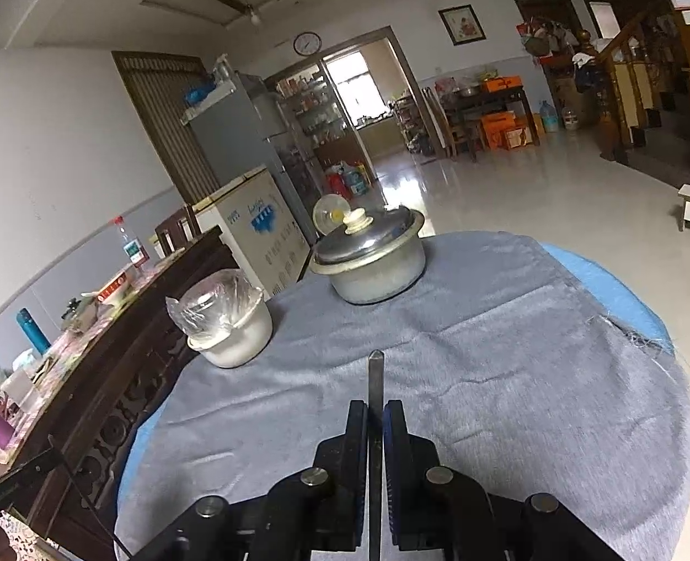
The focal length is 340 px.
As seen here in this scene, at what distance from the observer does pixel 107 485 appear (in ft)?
1.420

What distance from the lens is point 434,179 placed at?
347.6cm

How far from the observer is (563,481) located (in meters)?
0.202

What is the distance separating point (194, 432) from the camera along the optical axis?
49.3cm

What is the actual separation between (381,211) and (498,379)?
0.368m

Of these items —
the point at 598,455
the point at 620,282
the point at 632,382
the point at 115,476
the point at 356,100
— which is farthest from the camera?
the point at 356,100

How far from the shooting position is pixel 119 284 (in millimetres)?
808

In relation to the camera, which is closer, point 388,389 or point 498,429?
point 498,429

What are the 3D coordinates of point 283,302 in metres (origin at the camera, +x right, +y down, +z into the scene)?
(-0.143, 0.050, 0.775)

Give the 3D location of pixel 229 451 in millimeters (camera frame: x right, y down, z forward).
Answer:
(-170, 238, 419)

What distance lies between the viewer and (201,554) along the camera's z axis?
1.82 inches

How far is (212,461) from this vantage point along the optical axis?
0.416 metres

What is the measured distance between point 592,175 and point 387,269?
8.446 feet

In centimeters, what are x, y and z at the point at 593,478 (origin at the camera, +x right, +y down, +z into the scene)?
(20.5, 15.8, 18.8)

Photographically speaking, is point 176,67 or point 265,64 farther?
point 265,64

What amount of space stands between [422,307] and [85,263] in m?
1.825

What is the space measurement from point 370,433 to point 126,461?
2.143 ft

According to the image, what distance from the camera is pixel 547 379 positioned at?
0.299 metres

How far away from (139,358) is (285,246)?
6.200ft

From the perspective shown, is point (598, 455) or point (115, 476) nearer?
point (598, 455)

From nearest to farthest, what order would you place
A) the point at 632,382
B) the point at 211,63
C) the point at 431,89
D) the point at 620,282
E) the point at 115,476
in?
the point at 632,382 < the point at 620,282 < the point at 115,476 < the point at 211,63 < the point at 431,89

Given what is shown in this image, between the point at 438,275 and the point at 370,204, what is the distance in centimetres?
319.5

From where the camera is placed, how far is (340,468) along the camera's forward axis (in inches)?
3.08
